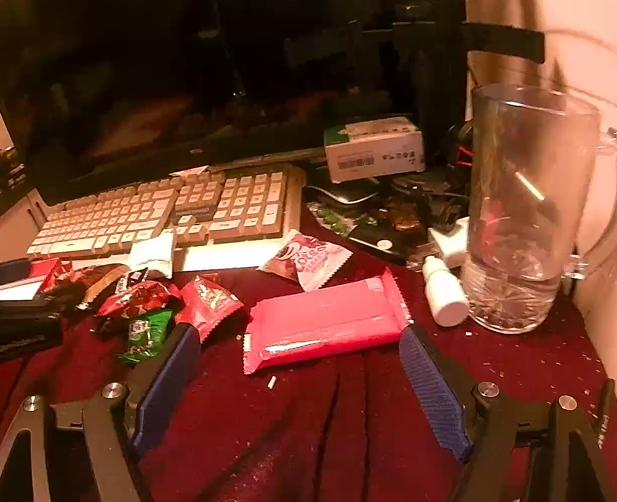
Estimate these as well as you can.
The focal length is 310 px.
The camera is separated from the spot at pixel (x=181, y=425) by 15.9 cm.
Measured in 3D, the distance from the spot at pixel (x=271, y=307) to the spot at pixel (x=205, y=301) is 5.1 cm.
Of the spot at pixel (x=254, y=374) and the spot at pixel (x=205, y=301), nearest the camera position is the spot at pixel (x=254, y=374).
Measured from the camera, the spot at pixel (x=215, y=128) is 35.9 cm away.
